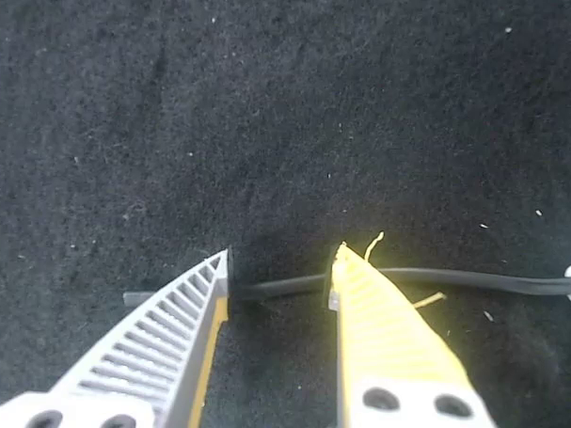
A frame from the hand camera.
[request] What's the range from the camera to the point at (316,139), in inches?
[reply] From where the picture was taken, the point at (316,139) is about 5.0 inches away.
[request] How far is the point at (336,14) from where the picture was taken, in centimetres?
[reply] The depth of the point at (336,14) is 12.7 centimetres.
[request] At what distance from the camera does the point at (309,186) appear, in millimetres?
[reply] The range from the camera to the point at (309,186) is 127 millimetres.
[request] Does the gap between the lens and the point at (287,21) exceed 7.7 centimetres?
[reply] yes
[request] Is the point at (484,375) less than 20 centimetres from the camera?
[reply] yes
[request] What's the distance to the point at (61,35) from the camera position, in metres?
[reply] From the viewpoint of this photo, the point at (61,35) is 0.125 metres away.
